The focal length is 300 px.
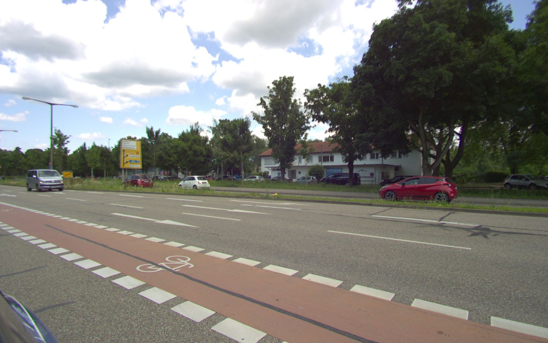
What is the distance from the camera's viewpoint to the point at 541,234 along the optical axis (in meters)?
6.84

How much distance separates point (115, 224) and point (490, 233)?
392 inches

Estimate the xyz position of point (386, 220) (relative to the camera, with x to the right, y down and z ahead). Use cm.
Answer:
(332, 142, 886)

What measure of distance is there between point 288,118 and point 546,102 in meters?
27.8

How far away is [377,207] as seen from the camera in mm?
12469

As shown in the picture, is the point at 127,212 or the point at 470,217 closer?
the point at 470,217

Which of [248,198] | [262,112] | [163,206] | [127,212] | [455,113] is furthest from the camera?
[262,112]

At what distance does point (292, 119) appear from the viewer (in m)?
38.9

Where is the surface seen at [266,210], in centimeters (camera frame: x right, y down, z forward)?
(-31, 149, 1154)

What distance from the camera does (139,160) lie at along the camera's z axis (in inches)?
1763

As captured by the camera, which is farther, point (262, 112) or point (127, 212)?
point (262, 112)

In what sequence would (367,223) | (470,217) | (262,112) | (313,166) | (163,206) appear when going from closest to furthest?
(367,223), (470,217), (163,206), (262,112), (313,166)

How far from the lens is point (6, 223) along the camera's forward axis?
29.1 ft

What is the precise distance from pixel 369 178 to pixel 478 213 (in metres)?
36.8

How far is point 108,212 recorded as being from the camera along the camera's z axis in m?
11.6

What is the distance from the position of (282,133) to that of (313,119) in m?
5.54

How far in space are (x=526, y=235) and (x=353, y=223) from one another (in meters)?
3.81

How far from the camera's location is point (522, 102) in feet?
65.1

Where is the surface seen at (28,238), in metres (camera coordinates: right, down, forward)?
(-5.83, 1.54, 6.87)

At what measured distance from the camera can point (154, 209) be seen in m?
12.5

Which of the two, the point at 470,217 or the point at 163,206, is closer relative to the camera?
the point at 470,217

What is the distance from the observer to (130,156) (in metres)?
43.9

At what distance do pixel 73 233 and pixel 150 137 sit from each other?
42.9 metres
